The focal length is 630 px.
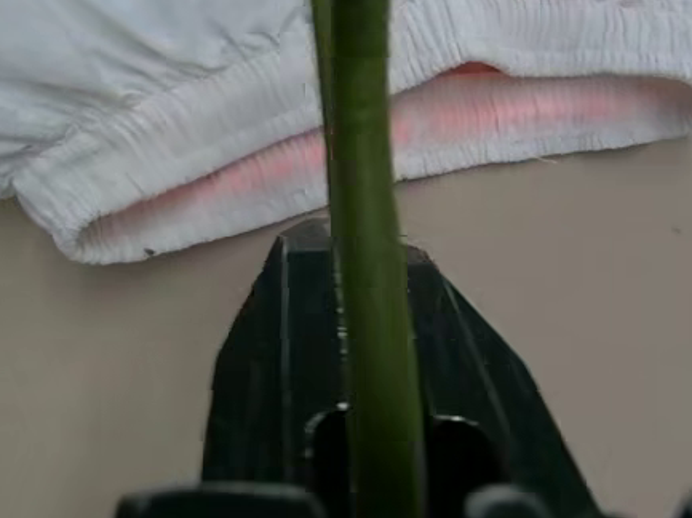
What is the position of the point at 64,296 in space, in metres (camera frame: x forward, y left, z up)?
(0.164, 0.075, -0.010)

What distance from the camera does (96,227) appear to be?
0.161 meters

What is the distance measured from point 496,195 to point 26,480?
16.3 centimetres

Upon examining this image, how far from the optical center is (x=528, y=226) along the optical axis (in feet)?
0.714

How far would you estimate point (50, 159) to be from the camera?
0.493 feet

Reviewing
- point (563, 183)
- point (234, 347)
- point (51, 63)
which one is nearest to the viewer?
point (234, 347)

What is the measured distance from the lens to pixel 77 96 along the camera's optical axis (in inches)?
6.35

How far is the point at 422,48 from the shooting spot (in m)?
0.197

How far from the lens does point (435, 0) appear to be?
20.1cm

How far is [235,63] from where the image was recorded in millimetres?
179

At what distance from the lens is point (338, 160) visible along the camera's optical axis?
60 millimetres

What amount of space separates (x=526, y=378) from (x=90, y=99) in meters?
0.139

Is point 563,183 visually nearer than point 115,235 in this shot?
No

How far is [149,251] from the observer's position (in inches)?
6.38

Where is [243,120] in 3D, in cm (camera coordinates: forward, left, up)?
(17.7, 2.9, 4.0)

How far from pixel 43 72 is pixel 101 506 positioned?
0.116 meters

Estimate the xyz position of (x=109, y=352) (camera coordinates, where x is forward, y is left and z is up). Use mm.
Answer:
(167, 63, -25)

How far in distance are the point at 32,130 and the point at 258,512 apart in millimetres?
136

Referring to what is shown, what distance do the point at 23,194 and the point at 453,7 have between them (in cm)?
14.3

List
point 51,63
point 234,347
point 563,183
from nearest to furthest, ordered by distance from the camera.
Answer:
1. point 234,347
2. point 51,63
3. point 563,183

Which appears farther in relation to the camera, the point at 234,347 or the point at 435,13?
the point at 435,13

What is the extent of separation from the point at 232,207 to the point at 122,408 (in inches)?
2.43
